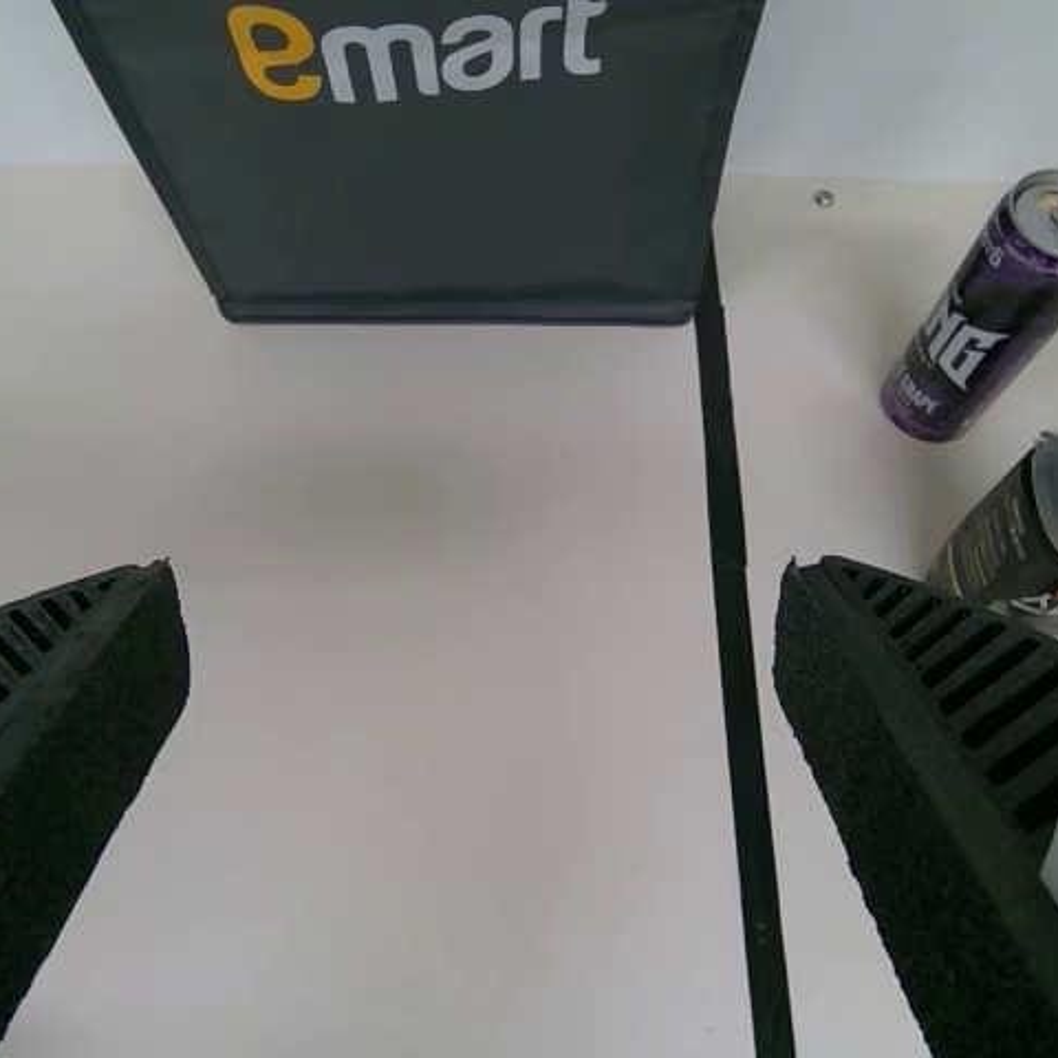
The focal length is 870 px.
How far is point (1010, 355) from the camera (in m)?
0.428
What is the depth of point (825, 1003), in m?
0.380
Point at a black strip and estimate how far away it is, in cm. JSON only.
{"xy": [770, 1001], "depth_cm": 38.0}
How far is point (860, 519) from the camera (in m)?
0.483
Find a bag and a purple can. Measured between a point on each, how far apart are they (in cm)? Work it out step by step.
Bag: pixel (358, 159), depth ≈ 40.1 cm
Purple can: pixel (1054, 236), depth ≈ 37.7 cm
Gap in the image plane ≈ 31.4 cm
Depth gap = 40.1 - 37.7 = 2.4 cm
Total distance = √(gap in the image plane² + depth gap²) = √(31.4² + 2.4²) = 31.5 cm
